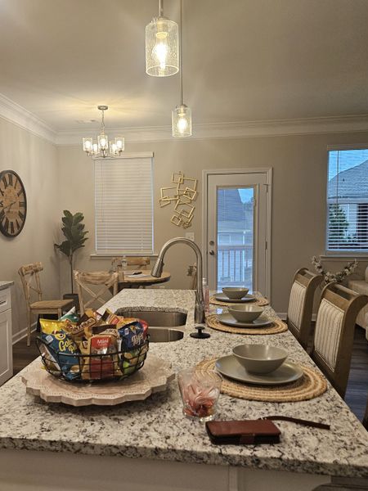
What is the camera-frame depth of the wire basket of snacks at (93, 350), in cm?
105.0
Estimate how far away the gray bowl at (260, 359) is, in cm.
119.1
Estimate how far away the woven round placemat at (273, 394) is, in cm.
109.0
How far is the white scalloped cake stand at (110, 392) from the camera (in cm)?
103.8
